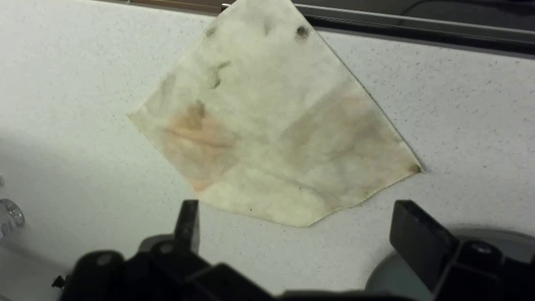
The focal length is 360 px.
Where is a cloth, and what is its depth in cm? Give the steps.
Location: (272, 106)
Opposite edges: (195, 42), (338, 211)
Span in the image = √((338 - 195)² + (211 - 42)²) = 221 px
Physical span ≈ 28.7 cm
Depth = focal length · physical span / span in the image = 360 · 28.7 / 221 = 46.8 cm
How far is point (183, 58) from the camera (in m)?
0.46
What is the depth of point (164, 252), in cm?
11.3
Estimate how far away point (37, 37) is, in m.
0.54
